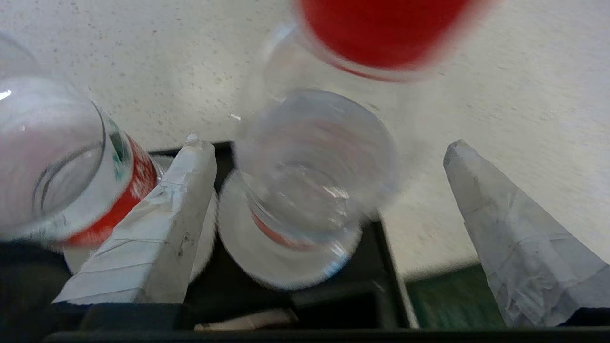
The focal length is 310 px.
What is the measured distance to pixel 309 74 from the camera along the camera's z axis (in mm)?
256

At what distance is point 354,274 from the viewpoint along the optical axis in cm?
21.5

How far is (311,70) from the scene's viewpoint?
25.7 cm

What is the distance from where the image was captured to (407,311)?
0.212m

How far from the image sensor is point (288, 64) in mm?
260
